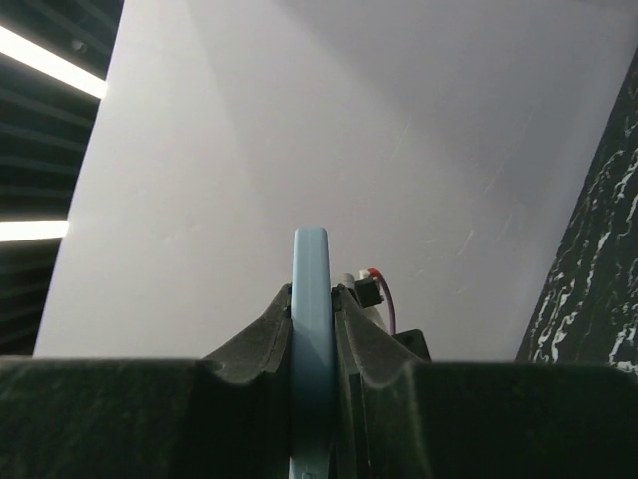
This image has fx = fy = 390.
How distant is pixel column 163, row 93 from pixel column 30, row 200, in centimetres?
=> 204.2 cm
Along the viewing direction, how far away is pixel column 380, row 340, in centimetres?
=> 9.3 cm
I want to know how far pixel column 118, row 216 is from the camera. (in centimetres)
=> 82.0 cm
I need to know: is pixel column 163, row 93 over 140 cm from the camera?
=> nope
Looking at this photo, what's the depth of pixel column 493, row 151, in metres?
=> 0.732 m
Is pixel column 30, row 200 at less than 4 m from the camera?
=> yep
